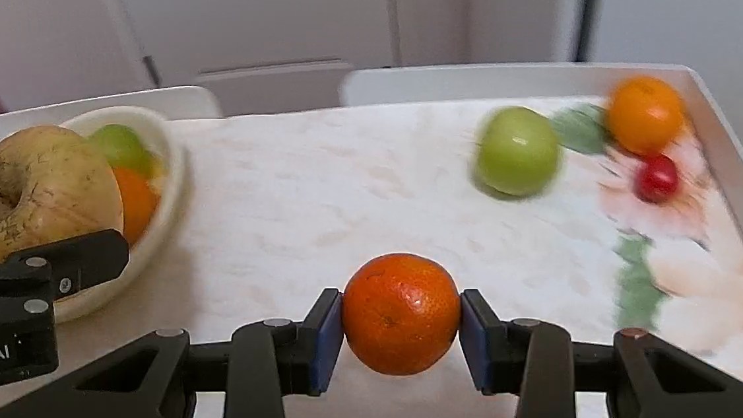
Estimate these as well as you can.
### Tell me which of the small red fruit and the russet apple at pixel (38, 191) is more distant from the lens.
Farther: the small red fruit

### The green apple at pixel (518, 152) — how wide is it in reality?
Approximately 0.053 metres.

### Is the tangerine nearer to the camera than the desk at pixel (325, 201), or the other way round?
The tangerine, it seems.

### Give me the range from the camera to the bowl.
The depth is 0.287 metres.

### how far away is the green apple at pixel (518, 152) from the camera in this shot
Close to 0.277 metres.

